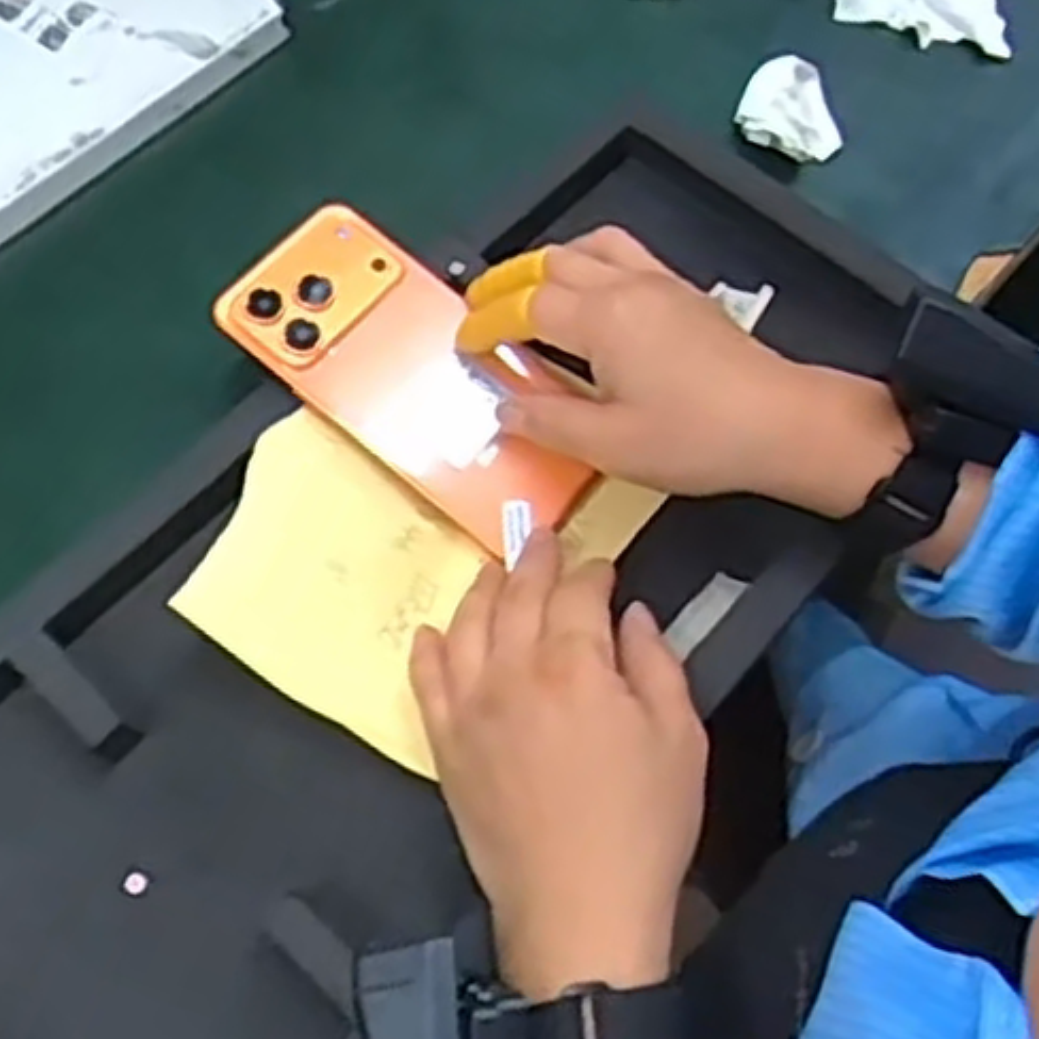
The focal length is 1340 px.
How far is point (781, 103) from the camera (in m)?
0.632
